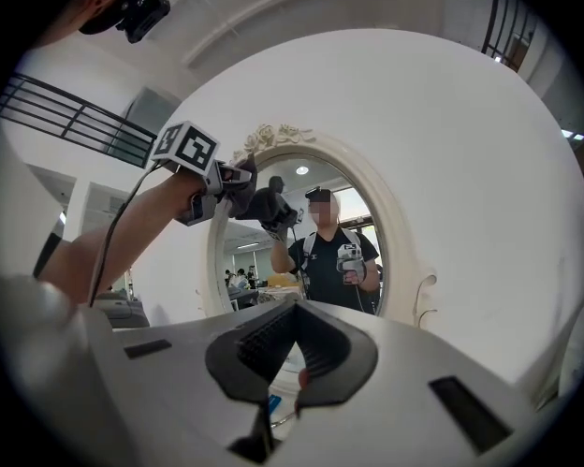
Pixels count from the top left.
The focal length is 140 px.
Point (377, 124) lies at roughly 23 cm from the camera.
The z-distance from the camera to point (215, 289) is 38 cm.
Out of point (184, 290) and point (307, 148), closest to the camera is point (307, 148).
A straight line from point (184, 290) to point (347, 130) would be 70 cm long.
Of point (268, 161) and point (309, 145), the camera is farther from point (268, 161).
